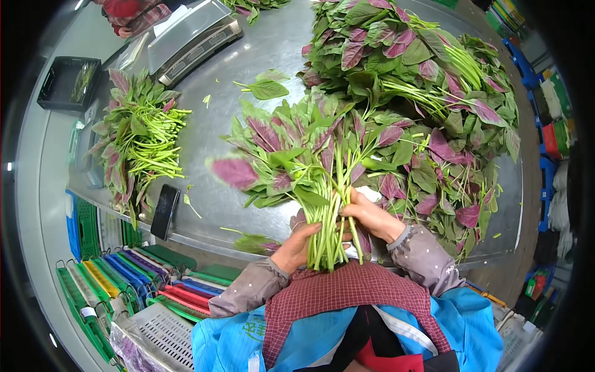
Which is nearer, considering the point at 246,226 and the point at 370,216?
the point at 370,216

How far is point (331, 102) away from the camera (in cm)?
39.6

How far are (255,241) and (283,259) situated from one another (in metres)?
0.130

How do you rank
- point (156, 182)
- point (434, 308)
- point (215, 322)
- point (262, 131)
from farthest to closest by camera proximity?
point (156, 182)
point (262, 131)
point (215, 322)
point (434, 308)

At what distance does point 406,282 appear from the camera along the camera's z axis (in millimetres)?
237

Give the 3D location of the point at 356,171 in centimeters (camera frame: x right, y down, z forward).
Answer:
(12.3, -3.6, 34.7)

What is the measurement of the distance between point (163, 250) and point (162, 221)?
116.9 centimetres

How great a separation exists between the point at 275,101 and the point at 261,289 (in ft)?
1.456

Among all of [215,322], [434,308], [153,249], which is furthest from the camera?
[153,249]

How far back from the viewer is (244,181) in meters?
0.350

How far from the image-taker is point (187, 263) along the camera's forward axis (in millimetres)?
1210

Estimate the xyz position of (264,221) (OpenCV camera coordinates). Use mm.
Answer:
(-67, 77, 463)

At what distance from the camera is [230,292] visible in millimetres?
300

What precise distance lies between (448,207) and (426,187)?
0.084 metres

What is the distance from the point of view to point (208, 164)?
33.1 cm

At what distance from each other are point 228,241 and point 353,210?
330mm

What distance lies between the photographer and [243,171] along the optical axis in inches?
13.71

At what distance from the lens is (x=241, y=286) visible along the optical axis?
0.300 metres

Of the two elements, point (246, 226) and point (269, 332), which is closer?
point (269, 332)

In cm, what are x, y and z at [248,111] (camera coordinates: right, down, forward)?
(-9.1, -16.5, 36.4)

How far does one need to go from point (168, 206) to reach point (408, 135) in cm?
67.2

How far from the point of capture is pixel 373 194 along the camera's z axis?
422 mm
